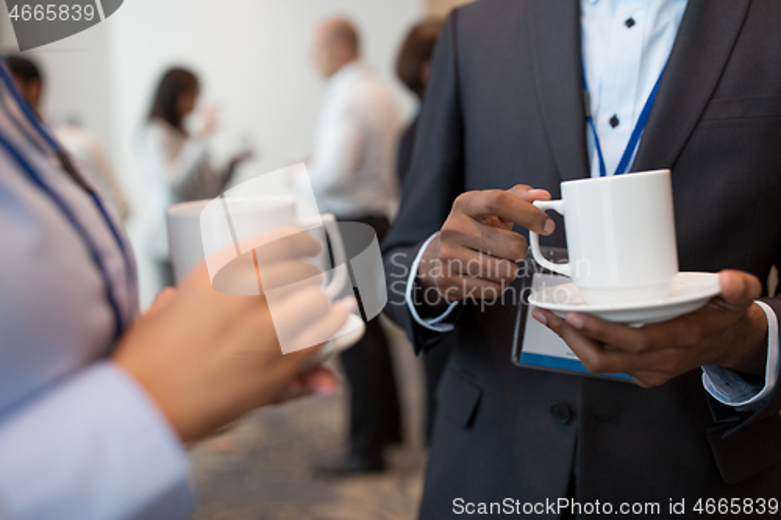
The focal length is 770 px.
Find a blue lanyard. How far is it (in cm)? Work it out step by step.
Location: (633, 135)
Endpoints: (605, 175), (664, 64)
Span in the image = sqrt((664 - 605)^2 + (175 - 64)^2) = 126 px
Real span ≈ 11.0 cm
Depth = focal length * real span / span in the image = 770 * 11.0 / 126 = 67.2 cm
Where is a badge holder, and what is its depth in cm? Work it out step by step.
Location: (541, 336)
Endpoints: (527, 258), (559, 372)
Span in the image = sqrt((559 - 527)^2 + (372 - 258)^2) = 118 px
Real span ≈ 10.6 cm
Depth = focal length * real span / span in the image = 770 * 10.6 / 118 = 69.2 cm
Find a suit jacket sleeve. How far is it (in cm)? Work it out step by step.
Location: (427, 181)
Endpoints: (414, 347), (455, 13)
Span in the image = sqrt((455 - 414)^2 + (347 - 13)^2) = 337 px
Real span ≈ 35.5 cm
Depth = focal length * real span / span in the image = 770 * 35.5 / 337 = 81.1 cm
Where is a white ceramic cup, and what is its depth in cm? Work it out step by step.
Location: (241, 238)
Endpoints: (169, 235), (344, 247)
Span in the image = sqrt((344 - 169)^2 + (247 - 235)^2) = 175 px
Real span ≈ 11.7 cm
Depth = focal length * real span / span in the image = 770 * 11.7 / 175 = 51.5 cm
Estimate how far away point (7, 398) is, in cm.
38.7
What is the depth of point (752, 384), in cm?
64.7
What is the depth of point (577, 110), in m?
0.693
